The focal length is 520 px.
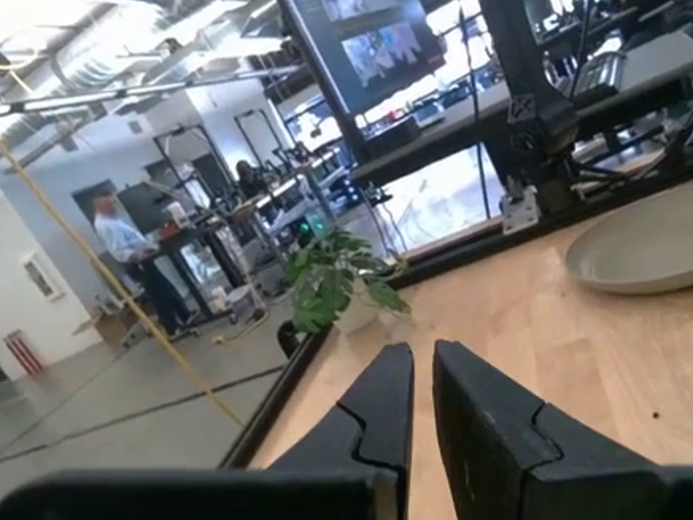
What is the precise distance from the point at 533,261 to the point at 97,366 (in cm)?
515.0

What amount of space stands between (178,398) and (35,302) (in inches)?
115.38

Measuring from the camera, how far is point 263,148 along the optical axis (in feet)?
16.690

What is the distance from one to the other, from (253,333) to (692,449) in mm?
3747

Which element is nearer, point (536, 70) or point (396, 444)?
point (396, 444)

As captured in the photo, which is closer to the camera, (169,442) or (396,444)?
(396,444)

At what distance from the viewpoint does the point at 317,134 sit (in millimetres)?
5048

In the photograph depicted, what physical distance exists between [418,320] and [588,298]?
0.692ft

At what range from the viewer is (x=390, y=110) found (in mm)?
1341

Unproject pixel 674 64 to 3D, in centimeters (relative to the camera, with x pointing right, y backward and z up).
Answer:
(65.4, -99.1, 39.0)

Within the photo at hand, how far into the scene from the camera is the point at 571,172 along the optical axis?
26.61 inches

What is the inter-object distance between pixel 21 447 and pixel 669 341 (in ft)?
14.937

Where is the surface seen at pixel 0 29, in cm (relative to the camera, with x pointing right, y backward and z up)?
(-260.7, -397.3, 174.1)

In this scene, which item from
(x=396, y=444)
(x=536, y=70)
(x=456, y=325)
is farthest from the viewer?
(x=536, y=70)

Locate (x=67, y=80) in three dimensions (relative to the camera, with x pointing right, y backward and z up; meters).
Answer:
(-2.424, -4.562, 1.564)

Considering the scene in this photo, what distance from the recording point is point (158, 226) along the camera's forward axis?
4.839m

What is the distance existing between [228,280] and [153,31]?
2.294 m

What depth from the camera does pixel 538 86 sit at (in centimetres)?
63.2

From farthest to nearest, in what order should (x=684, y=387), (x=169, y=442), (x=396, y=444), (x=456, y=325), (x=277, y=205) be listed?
1. (x=277, y=205)
2. (x=169, y=442)
3. (x=456, y=325)
4. (x=684, y=387)
5. (x=396, y=444)

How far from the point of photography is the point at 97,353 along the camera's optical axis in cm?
525.8

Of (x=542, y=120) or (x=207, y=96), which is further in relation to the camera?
(x=207, y=96)

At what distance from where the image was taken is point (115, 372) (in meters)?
4.538

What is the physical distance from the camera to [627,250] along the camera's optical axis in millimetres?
520
